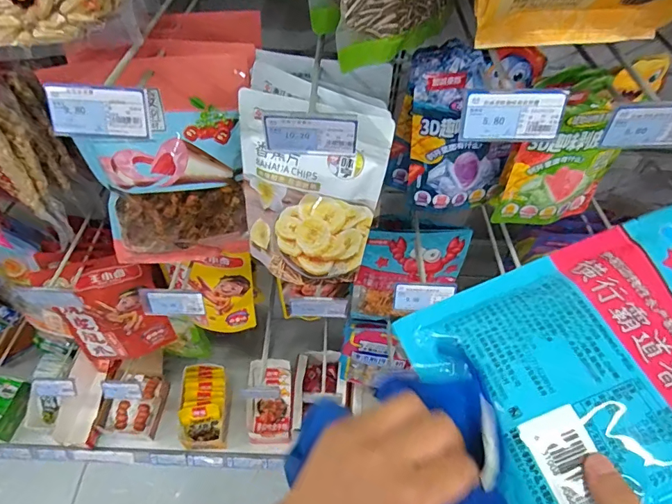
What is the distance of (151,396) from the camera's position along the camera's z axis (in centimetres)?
120.4

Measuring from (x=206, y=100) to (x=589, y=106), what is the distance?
406mm

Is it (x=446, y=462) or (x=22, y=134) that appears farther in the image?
(x=22, y=134)

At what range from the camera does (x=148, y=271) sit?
74.2 cm

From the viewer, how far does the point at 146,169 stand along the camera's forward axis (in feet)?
1.72

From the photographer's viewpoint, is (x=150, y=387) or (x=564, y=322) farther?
(x=150, y=387)

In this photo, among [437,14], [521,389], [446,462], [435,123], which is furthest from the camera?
[435,123]

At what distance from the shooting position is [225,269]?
0.76 metres

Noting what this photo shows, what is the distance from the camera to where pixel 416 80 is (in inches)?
17.97

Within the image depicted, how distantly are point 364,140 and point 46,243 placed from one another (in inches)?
23.00

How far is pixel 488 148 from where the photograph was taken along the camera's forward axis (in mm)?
520

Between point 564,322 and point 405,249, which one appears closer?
point 564,322

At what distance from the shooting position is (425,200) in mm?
568

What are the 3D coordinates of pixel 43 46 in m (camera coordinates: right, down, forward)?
(-0.256, -0.180, 0.387)

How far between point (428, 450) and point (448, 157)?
0.37m

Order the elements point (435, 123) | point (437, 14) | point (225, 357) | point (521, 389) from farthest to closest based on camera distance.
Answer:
point (225, 357) → point (435, 123) → point (437, 14) → point (521, 389)

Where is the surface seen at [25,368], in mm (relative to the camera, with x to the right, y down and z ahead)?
(-891, 333, 1268)

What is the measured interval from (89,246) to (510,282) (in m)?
0.67

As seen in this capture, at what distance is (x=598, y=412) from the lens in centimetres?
25.7

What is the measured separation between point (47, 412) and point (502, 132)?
130.3 centimetres

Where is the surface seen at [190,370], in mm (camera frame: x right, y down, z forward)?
(-386, 314, 1173)

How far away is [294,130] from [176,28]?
0.28 m

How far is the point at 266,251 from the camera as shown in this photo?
568 mm
